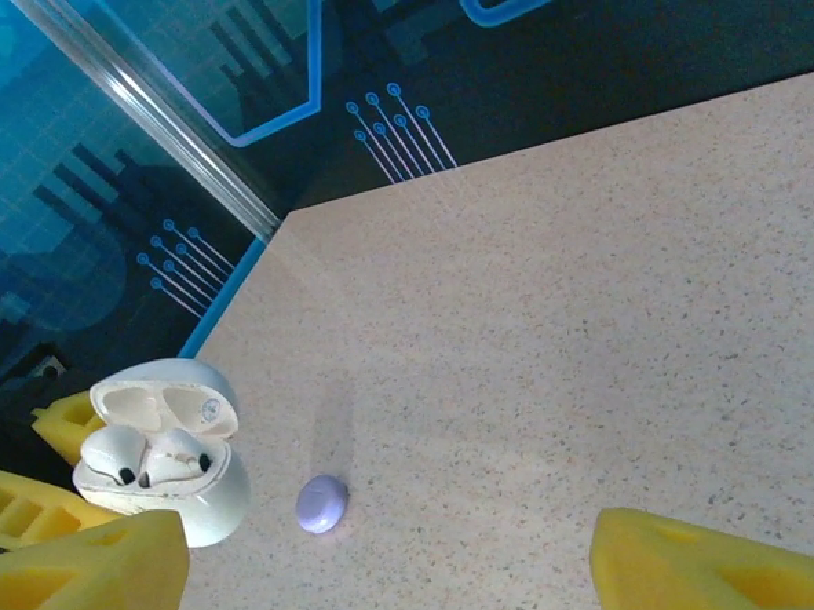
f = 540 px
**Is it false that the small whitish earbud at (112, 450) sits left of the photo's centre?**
no

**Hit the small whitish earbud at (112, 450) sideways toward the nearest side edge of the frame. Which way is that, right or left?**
left

